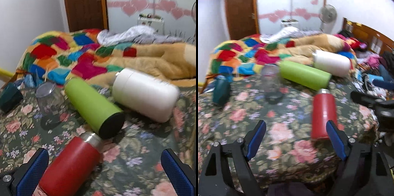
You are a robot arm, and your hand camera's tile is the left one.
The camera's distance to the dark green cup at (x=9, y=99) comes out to 350 millimetres.
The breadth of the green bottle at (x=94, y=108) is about 63 millimetres.
